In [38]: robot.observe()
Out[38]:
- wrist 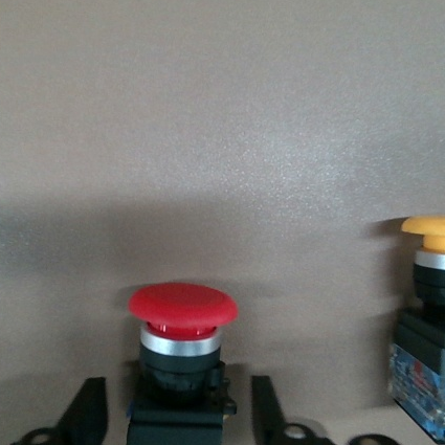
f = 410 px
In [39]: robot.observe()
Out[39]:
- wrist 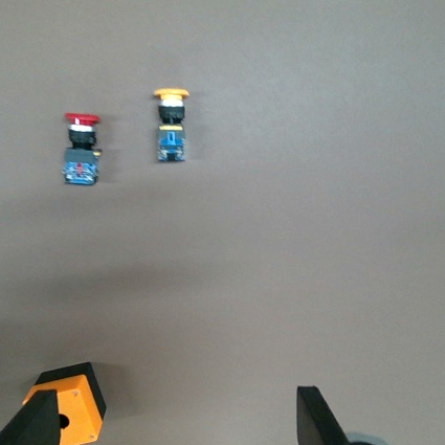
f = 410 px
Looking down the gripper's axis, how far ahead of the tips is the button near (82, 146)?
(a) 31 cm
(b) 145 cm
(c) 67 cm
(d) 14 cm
a
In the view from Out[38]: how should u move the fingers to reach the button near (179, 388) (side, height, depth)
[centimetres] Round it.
0 cm to the right; 1 cm up; 2 cm back
